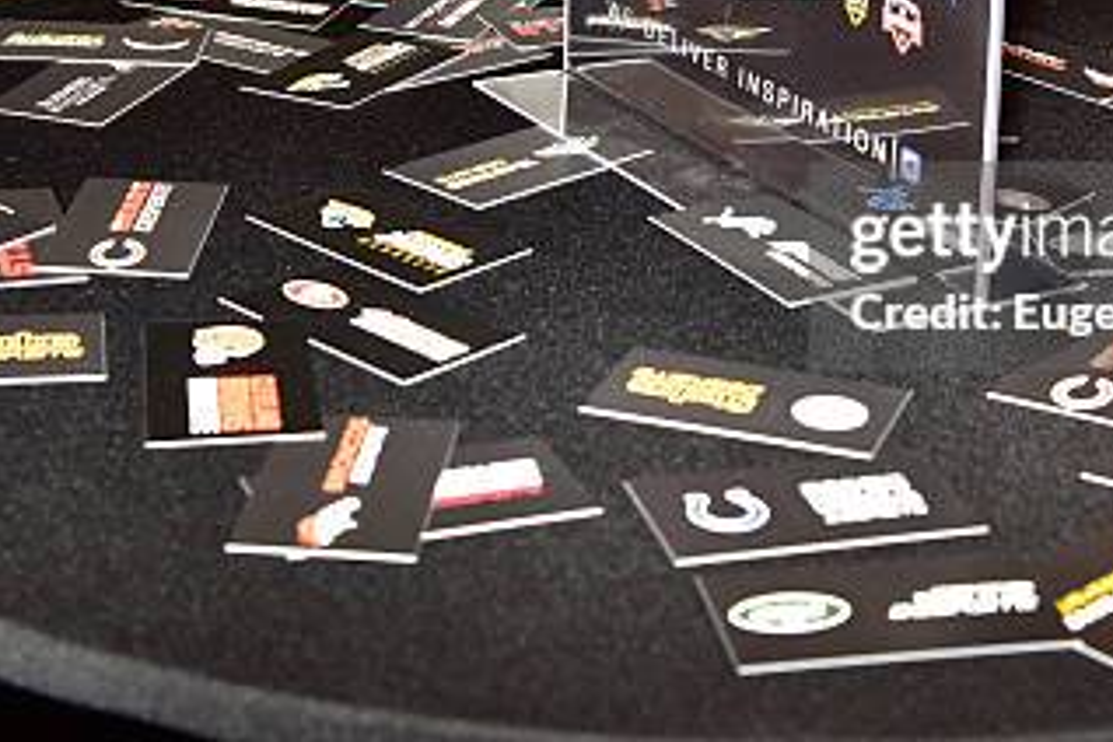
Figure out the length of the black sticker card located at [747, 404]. 0.10 m
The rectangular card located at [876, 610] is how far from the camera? 1.32 m
